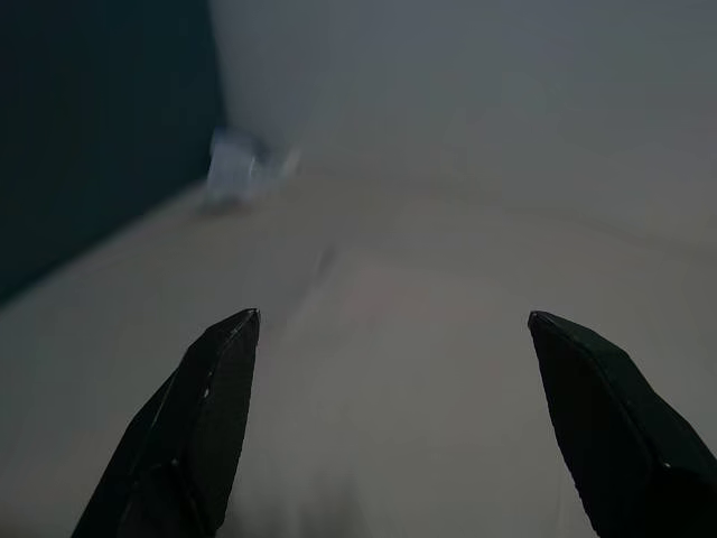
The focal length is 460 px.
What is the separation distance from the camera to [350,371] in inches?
16.55

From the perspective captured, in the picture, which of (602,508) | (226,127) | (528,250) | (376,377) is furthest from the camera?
(226,127)

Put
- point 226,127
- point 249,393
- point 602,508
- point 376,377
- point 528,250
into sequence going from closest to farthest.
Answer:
1. point 602,508
2. point 249,393
3. point 376,377
4. point 528,250
5. point 226,127

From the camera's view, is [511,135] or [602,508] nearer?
[602,508]

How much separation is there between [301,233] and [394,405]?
507 mm

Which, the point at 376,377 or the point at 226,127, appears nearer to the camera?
the point at 376,377

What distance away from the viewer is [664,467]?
0.063 m

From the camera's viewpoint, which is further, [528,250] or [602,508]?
[528,250]

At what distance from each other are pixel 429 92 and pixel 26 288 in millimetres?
813

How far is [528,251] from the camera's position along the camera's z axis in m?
0.827

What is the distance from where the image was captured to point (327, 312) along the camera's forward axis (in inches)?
19.39

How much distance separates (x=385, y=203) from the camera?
92.3 centimetres

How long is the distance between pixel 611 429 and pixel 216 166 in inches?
39.86

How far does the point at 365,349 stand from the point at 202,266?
46.2 centimetres

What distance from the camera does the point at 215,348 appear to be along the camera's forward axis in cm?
8.7

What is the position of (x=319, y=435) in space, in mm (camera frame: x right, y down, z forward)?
(-31, 139, 371)

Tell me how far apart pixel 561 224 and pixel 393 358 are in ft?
1.994

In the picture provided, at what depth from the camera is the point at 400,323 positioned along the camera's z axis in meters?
0.475

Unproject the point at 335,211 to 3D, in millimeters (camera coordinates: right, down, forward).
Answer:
(-44, -106, 902)

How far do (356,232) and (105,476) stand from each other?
30.96 inches

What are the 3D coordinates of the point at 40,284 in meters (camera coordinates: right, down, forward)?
(-0.558, 0.033, 0.803)

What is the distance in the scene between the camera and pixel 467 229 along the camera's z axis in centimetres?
86.1

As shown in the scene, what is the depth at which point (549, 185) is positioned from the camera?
0.903 m
